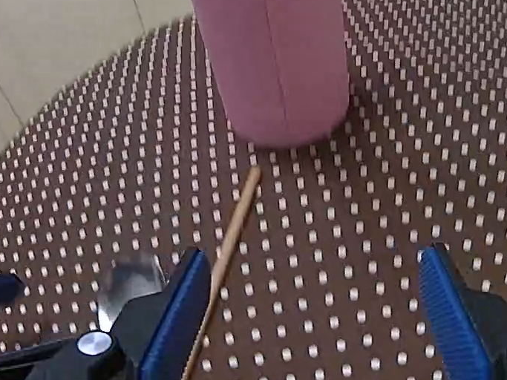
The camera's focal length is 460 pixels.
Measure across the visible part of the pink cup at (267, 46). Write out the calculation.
Physical size ≈ 7.4 cm
Endpoints: (208, 53), (345, 38)
Size in pixels = sqrt((345 - 208)^2 + (53 - 38)^2) = 138 px
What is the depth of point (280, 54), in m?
0.223
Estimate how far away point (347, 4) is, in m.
0.384
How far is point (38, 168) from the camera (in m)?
0.280
